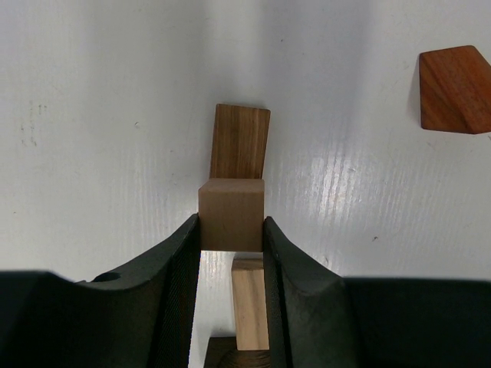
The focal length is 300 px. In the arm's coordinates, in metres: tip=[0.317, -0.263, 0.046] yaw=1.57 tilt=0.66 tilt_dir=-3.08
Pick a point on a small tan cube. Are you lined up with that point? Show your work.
Small tan cube: pixel (231, 202)
Going straight down, the gripper lands at: (232, 221)
Gap right in the picture ≈ 0.000 m
Gap up in the picture ≈ 0.012 m
Picture right, in the arm's axes = (cos(yaw), sin(yaw)) = (cos(1.57), sin(1.57)) = (0.001, 1.000)
Picture up, in the arm's axes = (-sin(yaw), cos(yaw)) = (-1.000, 0.001)
Move = gap right · picture right + gap up · picture up = 0.000 · (0.001, 1.000) + 0.012 · (-1.000, 0.001) = (-0.012, 0.000) m
New position = tip + move = (0.317, -0.263) + (-0.012, 0.000) = (0.305, -0.263) m
Distance to move = √((-0.012)² + 0.000²) = 0.012 m
Lined up (within 0.02 m)? 0.012 < 0.02, so yes
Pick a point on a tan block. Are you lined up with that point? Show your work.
Tan block: pixel (248, 271)
Going straight down, the gripper lands at: (232, 221)
Gap right in the picture ≈ 0.007 m
Gap up in the picture ≈ -0.041 m
Picture right, in the arm's axes = (cos(yaw), sin(yaw)) = (cos(1.57), sin(1.57)) = (0.001, 1.000)
Picture up, in the arm's axes = (-sin(yaw), cos(yaw)) = (-1.000, 0.001)
Move = gap right · picture right + gap up · picture up = 0.007 · (0.001, 1.000) + (-0.041) · (-1.000, 0.001) = (0.041, 0.007) m
New position = tip + move = (0.317, -0.263) + (0.041, 0.007) = (0.358, -0.256) m
Distance to move = √(0.041² + 0.007²) = 0.042 m
Lined up (within 0.02 m)? 0.042 ≥ 0.02, so no
